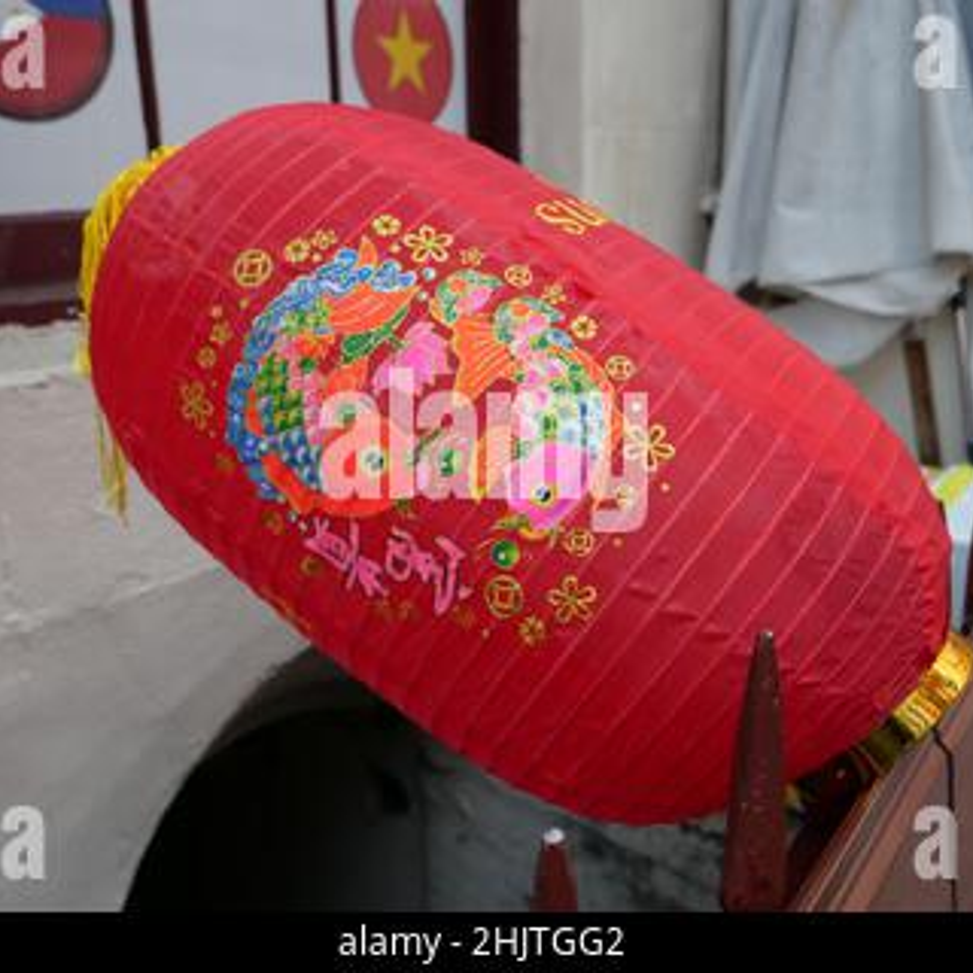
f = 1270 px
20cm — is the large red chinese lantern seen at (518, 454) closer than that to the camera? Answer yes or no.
No.
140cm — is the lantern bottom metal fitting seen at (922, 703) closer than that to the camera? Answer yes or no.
Yes.
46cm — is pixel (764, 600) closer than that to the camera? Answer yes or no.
No.
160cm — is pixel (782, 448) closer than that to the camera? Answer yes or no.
Yes.
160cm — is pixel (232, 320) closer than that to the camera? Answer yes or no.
Yes.
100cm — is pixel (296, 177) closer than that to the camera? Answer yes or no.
Yes.
